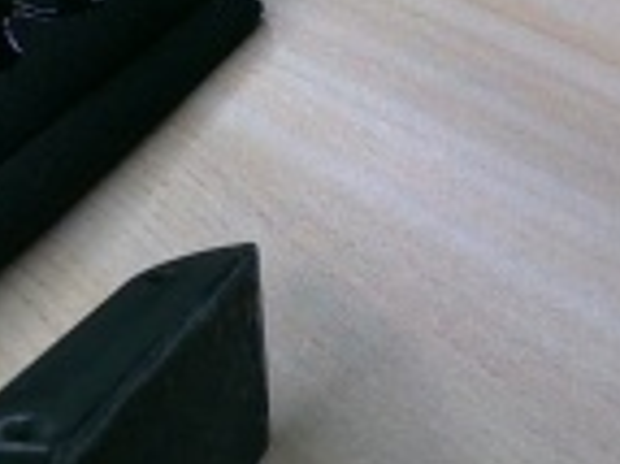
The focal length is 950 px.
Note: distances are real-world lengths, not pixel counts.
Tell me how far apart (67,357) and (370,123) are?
6.0 centimetres

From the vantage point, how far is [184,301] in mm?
82

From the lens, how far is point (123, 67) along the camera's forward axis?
0.128 m

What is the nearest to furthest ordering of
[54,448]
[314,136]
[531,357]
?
1. [54,448]
2. [531,357]
3. [314,136]

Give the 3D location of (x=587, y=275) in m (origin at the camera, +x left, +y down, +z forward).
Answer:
(-0.033, 0.005, 0.108)

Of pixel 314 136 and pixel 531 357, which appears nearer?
pixel 531 357

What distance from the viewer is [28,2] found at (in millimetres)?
127

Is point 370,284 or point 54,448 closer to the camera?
point 54,448

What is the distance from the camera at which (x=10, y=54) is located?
4.91 inches

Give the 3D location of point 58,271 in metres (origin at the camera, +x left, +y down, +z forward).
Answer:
(0.029, 0.005, 0.123)

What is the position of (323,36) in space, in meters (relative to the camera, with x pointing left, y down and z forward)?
(-0.002, -0.027, 0.133)

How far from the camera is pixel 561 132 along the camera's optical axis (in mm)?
118

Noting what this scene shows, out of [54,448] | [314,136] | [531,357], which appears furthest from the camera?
[314,136]

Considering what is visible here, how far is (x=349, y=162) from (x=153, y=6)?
32mm

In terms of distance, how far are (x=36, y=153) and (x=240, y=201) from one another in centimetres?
2.4

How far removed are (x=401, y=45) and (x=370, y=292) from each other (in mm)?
37

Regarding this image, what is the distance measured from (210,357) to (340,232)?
0.040m

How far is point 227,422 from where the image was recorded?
3.33 inches

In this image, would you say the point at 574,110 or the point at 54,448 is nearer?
the point at 54,448

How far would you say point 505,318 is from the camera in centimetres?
10.8

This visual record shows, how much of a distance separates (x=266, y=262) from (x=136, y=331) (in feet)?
0.137

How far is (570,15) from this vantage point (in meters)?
0.127

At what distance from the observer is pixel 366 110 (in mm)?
126
